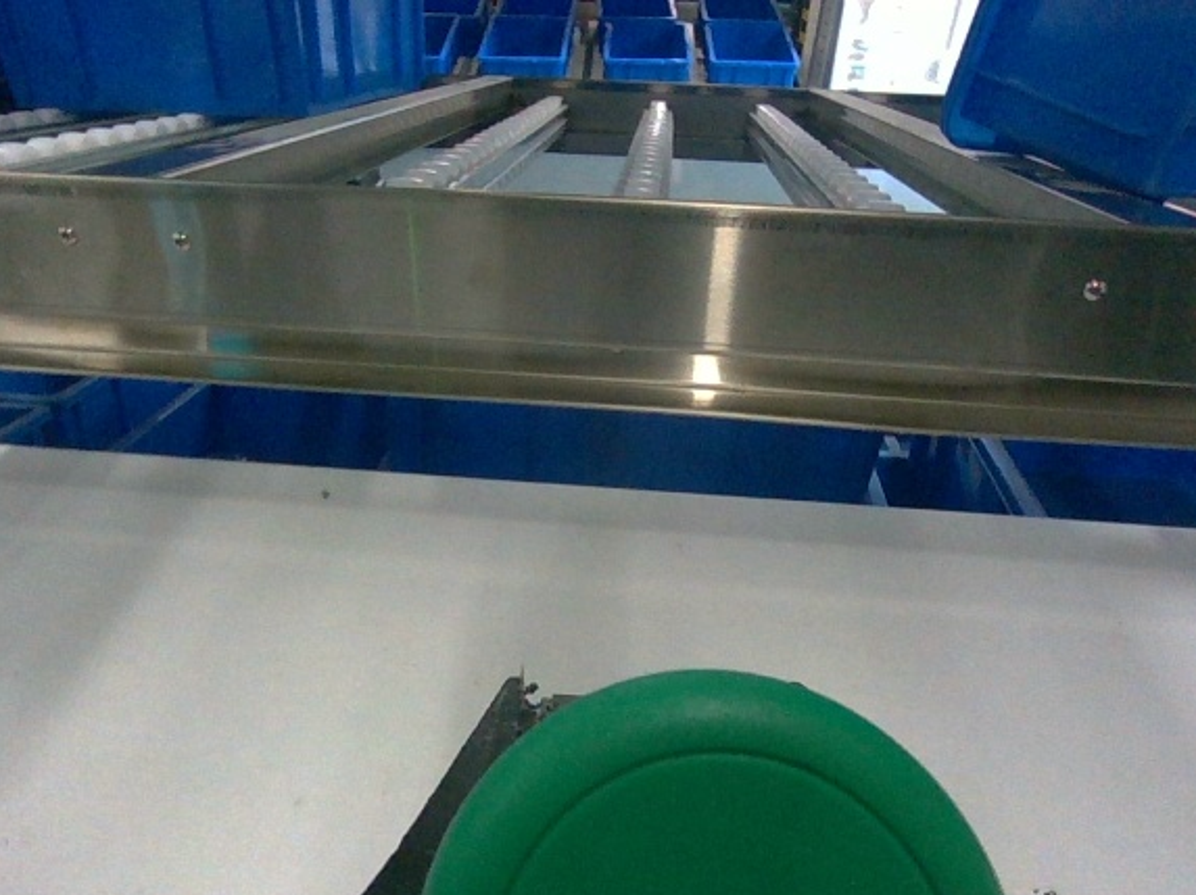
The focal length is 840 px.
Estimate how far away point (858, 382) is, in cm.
41.0
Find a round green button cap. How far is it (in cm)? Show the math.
Pixel: (700, 835)
Edge pixels: (447, 836), (973, 836)
Size in pixels = 973 - 447 = 526 px
Actual size ≈ 4.1 cm
Distance from the camera = focal length * actual size / size in pixels = 840 * 4.1 / 526 = 6.5 cm
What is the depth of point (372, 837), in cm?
32.6
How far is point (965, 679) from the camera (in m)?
0.395
